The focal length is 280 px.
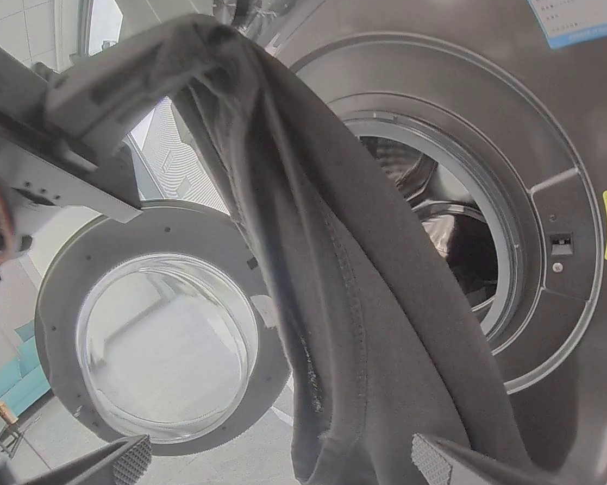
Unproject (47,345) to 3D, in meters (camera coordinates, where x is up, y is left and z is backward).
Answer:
(-0.141, 0.396, -0.312)

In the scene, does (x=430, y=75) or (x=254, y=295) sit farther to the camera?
(x=254, y=295)

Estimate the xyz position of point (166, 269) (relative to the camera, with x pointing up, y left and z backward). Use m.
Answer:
(-0.036, 0.207, -0.399)

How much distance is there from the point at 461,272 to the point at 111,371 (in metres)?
0.66

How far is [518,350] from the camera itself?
24.0 cm

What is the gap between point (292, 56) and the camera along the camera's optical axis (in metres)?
0.27

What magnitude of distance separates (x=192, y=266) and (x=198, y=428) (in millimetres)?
273

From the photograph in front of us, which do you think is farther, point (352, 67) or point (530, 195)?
point (352, 67)

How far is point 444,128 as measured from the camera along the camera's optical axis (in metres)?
0.22

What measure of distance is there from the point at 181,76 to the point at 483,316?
0.38 metres

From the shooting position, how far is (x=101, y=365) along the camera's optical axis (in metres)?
0.35

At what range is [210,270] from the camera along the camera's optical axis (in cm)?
42.3

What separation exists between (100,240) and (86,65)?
0.36m

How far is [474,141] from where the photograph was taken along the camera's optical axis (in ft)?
0.67

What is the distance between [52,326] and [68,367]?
0.231 feet

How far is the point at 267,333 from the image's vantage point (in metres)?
0.45

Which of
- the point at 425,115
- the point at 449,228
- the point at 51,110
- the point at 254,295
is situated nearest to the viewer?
the point at 51,110

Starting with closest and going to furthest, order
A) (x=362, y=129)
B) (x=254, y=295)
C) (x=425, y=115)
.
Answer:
(x=425, y=115), (x=362, y=129), (x=254, y=295)

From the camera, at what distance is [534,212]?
7.47 inches

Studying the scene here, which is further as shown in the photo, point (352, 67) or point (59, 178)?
point (352, 67)

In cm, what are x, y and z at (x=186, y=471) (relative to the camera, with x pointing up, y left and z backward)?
(-69.3, 35.9, -63.8)

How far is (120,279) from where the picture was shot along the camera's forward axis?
36.8 centimetres

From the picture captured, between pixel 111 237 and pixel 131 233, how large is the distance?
3.1 centimetres
